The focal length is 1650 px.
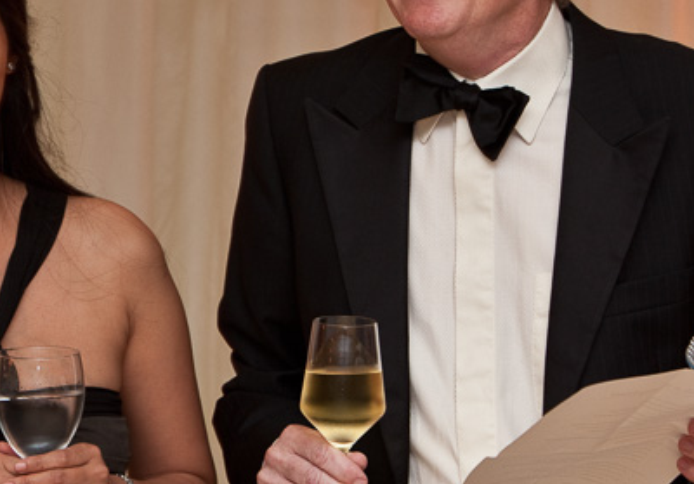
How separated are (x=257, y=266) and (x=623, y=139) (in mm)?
565

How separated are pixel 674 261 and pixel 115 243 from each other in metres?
0.88

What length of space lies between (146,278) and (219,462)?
1.98m

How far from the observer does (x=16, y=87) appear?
2651 millimetres

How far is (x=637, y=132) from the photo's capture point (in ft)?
7.52

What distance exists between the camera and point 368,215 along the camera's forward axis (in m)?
2.33

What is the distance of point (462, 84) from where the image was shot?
2.33m

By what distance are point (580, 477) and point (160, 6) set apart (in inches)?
110

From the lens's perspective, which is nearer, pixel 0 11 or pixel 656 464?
pixel 656 464

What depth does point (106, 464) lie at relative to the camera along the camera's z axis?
245 centimetres

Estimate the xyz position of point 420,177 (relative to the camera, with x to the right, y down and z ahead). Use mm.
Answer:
(106, -93, 2390)

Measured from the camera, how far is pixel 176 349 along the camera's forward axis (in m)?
2.64

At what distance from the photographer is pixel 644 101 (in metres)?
2.33

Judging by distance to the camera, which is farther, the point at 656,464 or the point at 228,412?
the point at 228,412

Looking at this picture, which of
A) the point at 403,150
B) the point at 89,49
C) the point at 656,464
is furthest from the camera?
the point at 89,49

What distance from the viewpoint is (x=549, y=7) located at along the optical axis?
2442 mm

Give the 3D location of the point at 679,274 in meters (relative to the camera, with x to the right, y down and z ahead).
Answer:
(0.45, 0.04, 2.27)

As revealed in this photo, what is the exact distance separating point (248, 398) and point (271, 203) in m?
0.29

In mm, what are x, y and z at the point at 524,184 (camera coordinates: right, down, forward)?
(249, -81, 2345)

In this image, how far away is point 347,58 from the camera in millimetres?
2524

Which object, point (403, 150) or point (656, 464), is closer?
point (656, 464)

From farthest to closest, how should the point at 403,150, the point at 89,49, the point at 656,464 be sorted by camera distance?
the point at 89,49 → the point at 403,150 → the point at 656,464

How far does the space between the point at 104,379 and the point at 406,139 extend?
60 cm
